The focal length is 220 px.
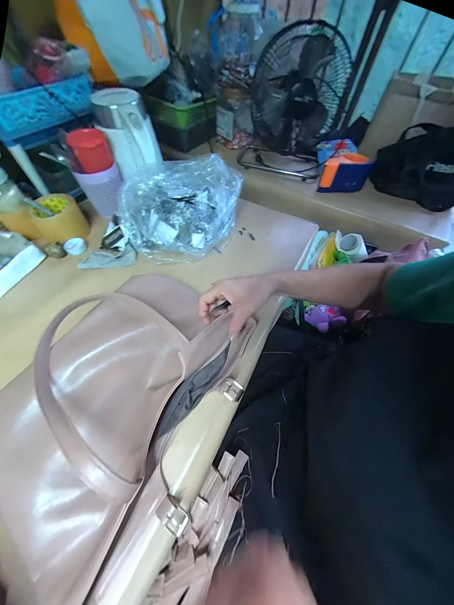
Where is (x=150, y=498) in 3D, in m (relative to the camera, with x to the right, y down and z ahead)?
(-0.096, 0.248, 0.279)

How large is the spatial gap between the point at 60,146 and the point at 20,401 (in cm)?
53.4

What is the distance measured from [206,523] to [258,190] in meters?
0.87

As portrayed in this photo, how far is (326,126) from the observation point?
77.4 centimetres

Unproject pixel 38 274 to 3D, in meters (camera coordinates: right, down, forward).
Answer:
(-0.415, -0.060, 0.490)

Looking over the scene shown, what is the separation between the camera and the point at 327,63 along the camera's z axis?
2.091ft

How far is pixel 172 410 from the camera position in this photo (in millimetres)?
337

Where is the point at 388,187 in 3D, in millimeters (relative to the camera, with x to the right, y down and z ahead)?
(522, -369, 712)

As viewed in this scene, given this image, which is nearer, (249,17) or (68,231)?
(68,231)

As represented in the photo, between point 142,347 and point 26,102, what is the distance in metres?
0.56

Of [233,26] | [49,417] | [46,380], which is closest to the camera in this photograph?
[49,417]

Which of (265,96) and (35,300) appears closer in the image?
(35,300)

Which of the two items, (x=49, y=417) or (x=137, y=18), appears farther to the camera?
(x=137, y=18)

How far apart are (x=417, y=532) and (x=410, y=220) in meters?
0.78

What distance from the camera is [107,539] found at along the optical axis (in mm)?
248

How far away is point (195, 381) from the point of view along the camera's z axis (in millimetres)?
362

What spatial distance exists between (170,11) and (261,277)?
3.360ft

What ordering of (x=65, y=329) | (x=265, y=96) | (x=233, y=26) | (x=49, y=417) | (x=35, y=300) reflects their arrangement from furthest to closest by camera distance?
1. (x=233, y=26)
2. (x=265, y=96)
3. (x=35, y=300)
4. (x=65, y=329)
5. (x=49, y=417)

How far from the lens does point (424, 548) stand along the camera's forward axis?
13.2 cm

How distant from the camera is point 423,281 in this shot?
0.869 feet

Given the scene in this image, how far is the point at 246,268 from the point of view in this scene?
1.800ft

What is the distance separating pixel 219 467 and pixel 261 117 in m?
0.96

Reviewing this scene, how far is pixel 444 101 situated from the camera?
2.120 ft
